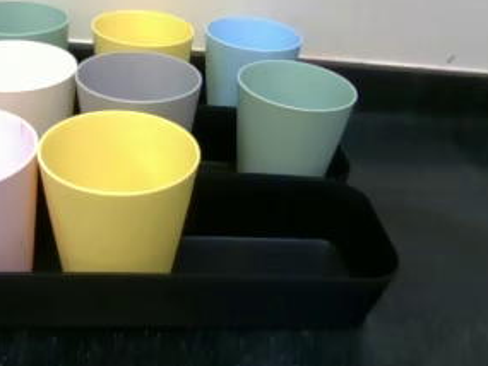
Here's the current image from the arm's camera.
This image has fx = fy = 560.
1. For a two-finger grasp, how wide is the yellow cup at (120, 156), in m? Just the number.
0.063
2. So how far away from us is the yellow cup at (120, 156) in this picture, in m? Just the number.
0.290
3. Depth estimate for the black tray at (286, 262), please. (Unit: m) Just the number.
0.331
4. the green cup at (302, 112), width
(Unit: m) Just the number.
0.065
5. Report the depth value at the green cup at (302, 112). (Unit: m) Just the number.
0.317
